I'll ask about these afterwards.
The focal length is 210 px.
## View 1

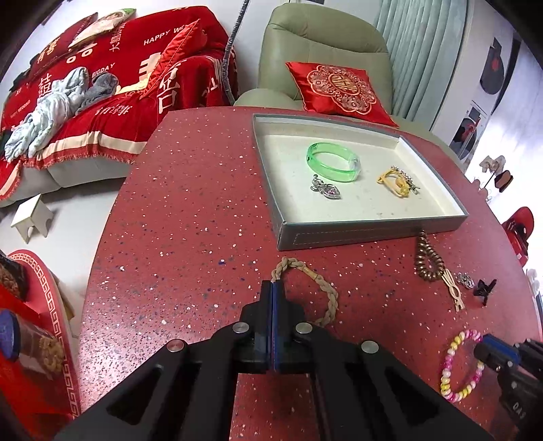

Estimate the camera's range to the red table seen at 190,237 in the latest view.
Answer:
Approximately 18 centimeters
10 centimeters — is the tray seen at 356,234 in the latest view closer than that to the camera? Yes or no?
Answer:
No
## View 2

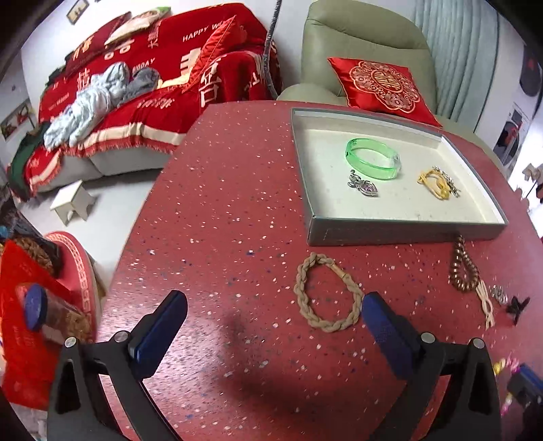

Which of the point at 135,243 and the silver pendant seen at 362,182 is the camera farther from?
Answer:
The silver pendant seen at 362,182
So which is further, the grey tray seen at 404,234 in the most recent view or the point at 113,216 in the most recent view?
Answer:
The point at 113,216 in the most recent view
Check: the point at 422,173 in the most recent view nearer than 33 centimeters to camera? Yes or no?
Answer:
Yes
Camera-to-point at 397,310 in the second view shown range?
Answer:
Approximately 13 centimeters
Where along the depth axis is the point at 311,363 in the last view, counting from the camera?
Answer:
Approximately 12 centimeters
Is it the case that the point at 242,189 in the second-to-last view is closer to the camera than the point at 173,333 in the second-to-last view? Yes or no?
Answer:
No
